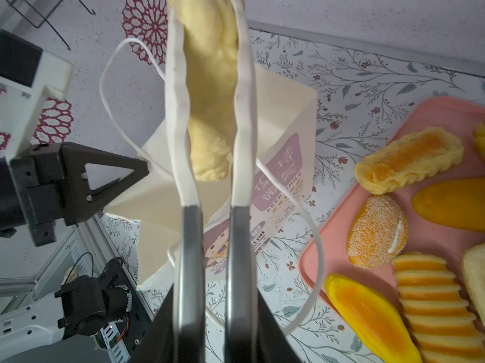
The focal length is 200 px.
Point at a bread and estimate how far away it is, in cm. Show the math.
Position in the image: (419, 155)
Edges: (399, 138), (417, 181)
Apparent size = sqrt((417 - 399)**2 + (181 - 138)**2) = 47 px
Physical size ~ 6.7 cm
Distance from the camera = focal length * physical size / apparent size = 200 * 6.7 / 47 = 28.5 cm
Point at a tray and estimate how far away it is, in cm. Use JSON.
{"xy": [449, 112], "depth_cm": 33.8}
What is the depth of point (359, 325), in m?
0.272
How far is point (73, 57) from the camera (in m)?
0.447
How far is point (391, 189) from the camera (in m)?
0.307
